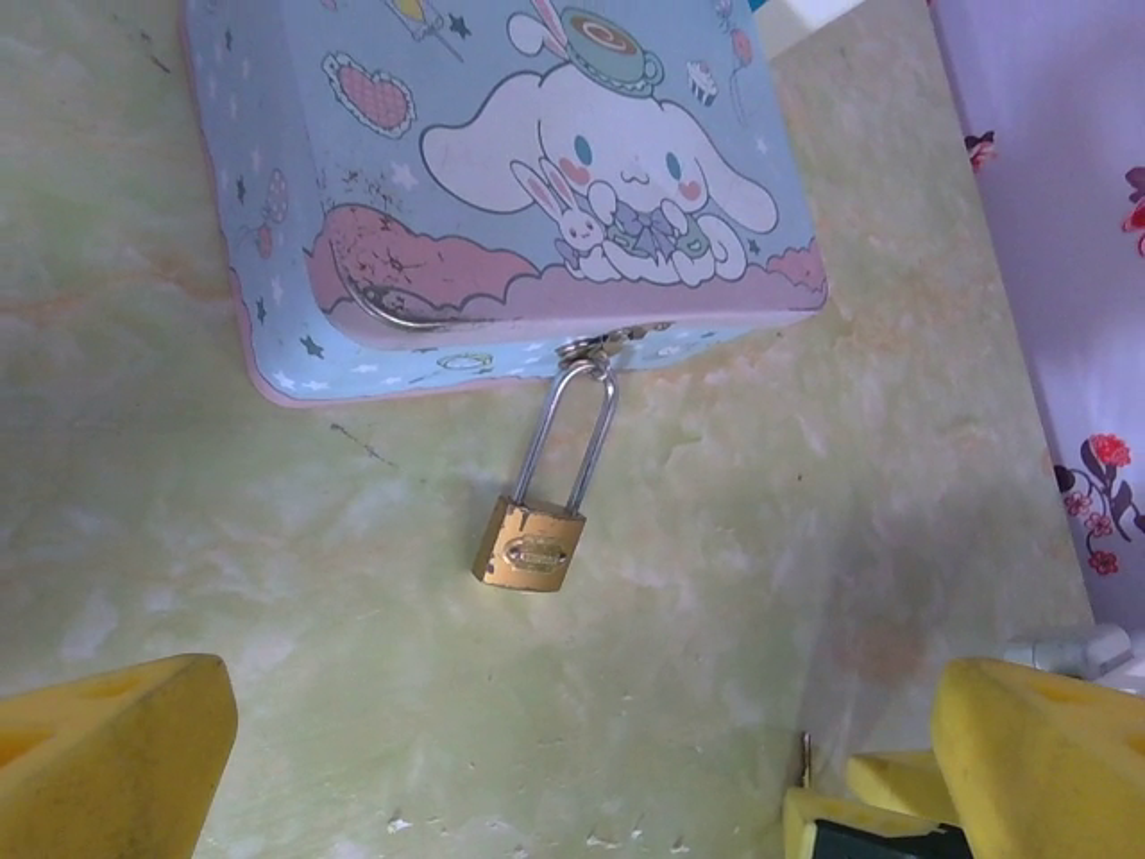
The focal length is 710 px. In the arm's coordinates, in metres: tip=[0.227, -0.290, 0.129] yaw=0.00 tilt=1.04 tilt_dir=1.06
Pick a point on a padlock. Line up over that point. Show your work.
Padlock: pixel (532, 543)
Where the gripper would land: (298, 658)
Error right in the image ≈ 0.058 m
Error up in the image ≈ 0.035 m
Image right, in the arm's axes = (cos(yaw), sin(yaw)) = (cos(0.00), sin(0.00)) = (1.000, 0.000)
Image up, in the arm's axes = (-sin(yaw), cos(yaw)) = (0.000, 1.000)
Move = error right × image right + error up × image up = 0.058 × (1.000, 0.000) + 0.035 × (0.000, 1.000) = (0.058, 0.035) m
New position = tip + move = (0.227, -0.290) + (0.058, 0.035) = (0.285, -0.255) m
Length of the move = √(0.058² + 0.035²) = 0.068 m
Lined up before the move (within 0.02 m)? 0.068 ≥ 0.02, so no
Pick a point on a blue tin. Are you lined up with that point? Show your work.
Blue tin: pixel (521, 161)
Where the gripper would land: (298, 658)
Error right in the image ≈ 0.010 m
Error up in the image ≈ 0.111 m
Image right, in the arm's axes = (cos(yaw), sin(yaw)) = (cos(0.00), sin(0.00)) = (1.000, 0.000)
Image up, in the arm's axes = (-sin(yaw), cos(yaw)) = (0.000, 1.000)
Move = error right × image right + error up × image up = 0.010 × (1.000, 0.000) + 0.111 × (0.000, 1.000) = (0.010, 0.111) m
New position = tip + move = (0.227, -0.290) + (0.010, 0.111) = (0.237, -0.179) m
Length of the move = √(0.010² + 0.111²) = 0.111 m
Lined up (within 0.02 m)? 0.111 ≥ 0.02, so no
